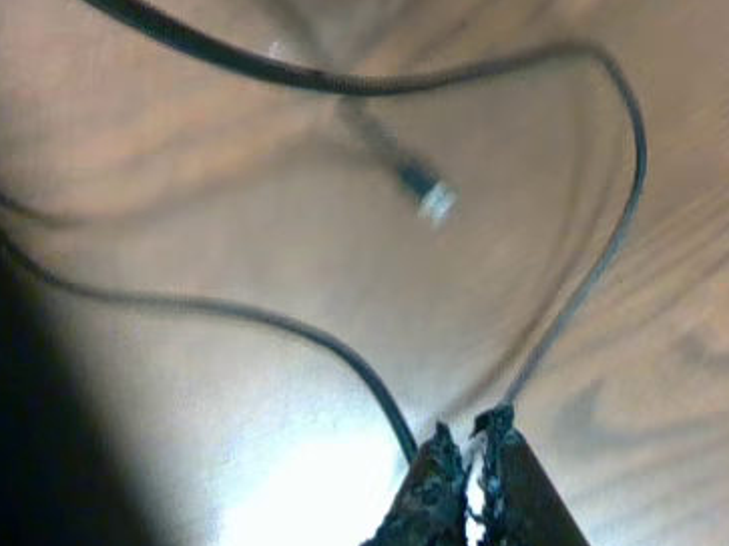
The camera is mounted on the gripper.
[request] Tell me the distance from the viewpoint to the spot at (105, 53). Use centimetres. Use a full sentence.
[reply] From the lens, the spot at (105, 53) is about 34.5 cm away.
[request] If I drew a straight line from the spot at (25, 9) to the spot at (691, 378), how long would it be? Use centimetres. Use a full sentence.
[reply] From the spot at (25, 9) to the spot at (691, 378) it is 39.4 cm.
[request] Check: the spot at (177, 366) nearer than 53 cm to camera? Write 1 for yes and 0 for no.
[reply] 1
